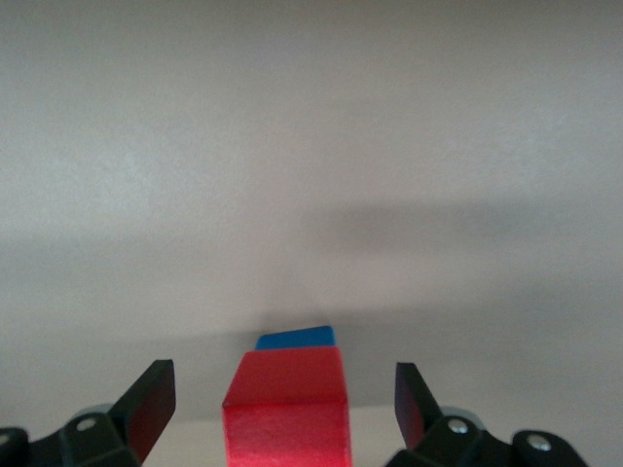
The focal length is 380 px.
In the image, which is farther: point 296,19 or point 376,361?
point 376,361

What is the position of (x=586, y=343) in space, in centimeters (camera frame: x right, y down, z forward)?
(17.9, 7.2, 24.5)

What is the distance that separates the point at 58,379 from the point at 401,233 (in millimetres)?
245

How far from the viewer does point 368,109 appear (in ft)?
0.749

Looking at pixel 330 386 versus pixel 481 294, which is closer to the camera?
pixel 330 386

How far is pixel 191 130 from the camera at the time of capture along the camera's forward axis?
0.754 feet

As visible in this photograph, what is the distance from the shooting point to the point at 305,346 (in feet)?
0.723

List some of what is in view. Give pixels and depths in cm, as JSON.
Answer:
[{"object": "red block", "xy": [287, 410], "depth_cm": 16.1}, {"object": "blue cube", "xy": [297, 339], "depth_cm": 23.1}]

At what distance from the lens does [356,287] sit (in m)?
0.241

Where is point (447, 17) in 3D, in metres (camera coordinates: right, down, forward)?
(0.079, -0.129, 0.222)

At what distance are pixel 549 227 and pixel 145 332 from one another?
0.268m

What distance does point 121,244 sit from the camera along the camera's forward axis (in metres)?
0.238

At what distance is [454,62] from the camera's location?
22.5 centimetres

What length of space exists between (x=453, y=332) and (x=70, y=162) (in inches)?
10.44

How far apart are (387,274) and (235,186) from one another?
11.1 centimetres

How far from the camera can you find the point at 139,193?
0.234m

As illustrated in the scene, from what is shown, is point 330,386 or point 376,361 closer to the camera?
point 330,386

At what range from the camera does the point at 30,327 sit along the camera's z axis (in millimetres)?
244
